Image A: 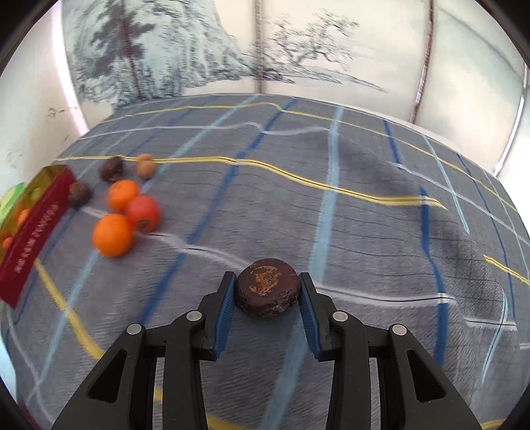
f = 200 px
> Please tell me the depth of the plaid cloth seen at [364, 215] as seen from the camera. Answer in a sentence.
Seen from the camera, the plaid cloth seen at [364, 215] lies at a depth of 6.9 inches.
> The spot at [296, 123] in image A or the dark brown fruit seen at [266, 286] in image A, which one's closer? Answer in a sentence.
Of the spot at [296, 123] in image A and the dark brown fruit seen at [266, 286] in image A, the one nearer the lens is the dark brown fruit seen at [266, 286] in image A.
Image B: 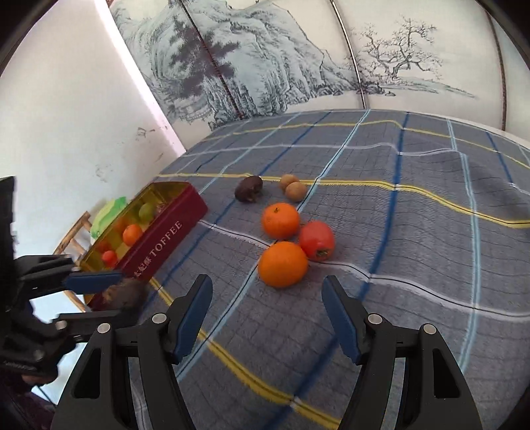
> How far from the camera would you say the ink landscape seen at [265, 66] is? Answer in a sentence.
The camera depth at the ink landscape seen at [265, 66] is 21.8 inches.
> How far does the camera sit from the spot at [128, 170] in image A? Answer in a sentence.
Measured from the camera, the spot at [128, 170] in image A is 9.4 inches away.
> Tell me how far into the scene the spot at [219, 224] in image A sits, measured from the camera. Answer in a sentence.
The distance between the lens and the spot at [219, 224] in image A is 6.6 inches.
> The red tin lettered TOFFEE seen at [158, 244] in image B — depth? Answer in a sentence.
The image puts the red tin lettered TOFFEE seen at [158, 244] in image B at a depth of 9.6 inches.
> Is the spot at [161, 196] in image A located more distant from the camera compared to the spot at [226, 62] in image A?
No
